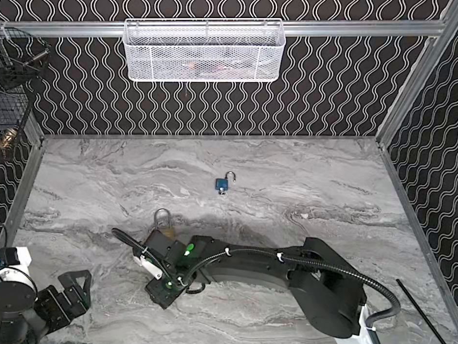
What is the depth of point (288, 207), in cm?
105.6
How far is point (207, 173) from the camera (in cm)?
113.2
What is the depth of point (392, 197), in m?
1.08
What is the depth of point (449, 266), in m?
0.94
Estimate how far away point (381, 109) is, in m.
1.18
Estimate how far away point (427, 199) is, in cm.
103.1
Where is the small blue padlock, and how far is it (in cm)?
(221, 183), 109.0 cm
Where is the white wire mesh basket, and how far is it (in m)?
(177, 52), 0.616 m
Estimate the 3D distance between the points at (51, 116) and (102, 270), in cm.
57.3
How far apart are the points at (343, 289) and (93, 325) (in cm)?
57.9
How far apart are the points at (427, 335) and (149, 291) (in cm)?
64.6
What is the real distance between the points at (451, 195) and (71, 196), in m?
1.04
